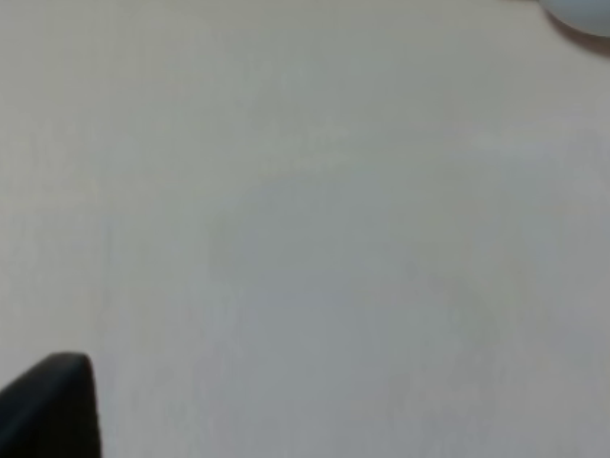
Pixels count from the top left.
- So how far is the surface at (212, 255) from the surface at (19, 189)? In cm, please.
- Around 10.7 centimeters.
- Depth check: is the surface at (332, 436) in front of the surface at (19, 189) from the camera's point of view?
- yes
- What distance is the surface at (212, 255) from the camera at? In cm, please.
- 41.3 centimeters.
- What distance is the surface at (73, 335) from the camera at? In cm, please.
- I'd say 40.1 centimeters.
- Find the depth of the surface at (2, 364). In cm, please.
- Somewhere near 39.8 centimeters.
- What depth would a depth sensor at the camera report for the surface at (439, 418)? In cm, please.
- Estimated at 36.4 centimeters.
